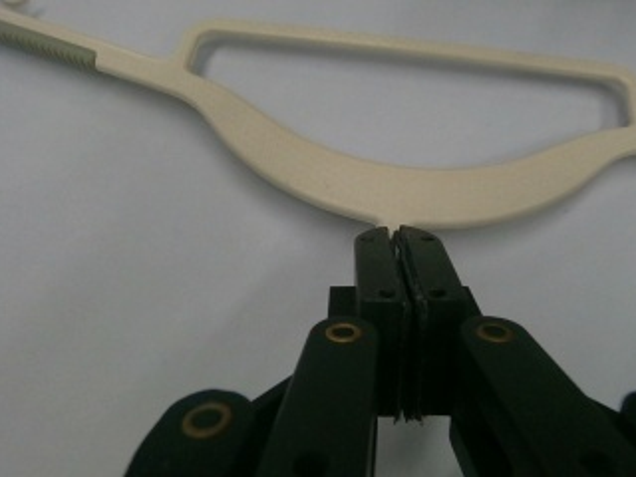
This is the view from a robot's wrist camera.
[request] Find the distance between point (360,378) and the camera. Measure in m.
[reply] roughly 0.06 m
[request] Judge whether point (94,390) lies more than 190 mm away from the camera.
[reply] nope
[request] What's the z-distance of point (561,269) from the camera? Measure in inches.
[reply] roughly 5 in
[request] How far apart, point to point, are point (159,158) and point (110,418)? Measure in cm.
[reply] roughly 8 cm
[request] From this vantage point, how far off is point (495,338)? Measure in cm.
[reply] roughly 7 cm
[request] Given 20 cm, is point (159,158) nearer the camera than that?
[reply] yep
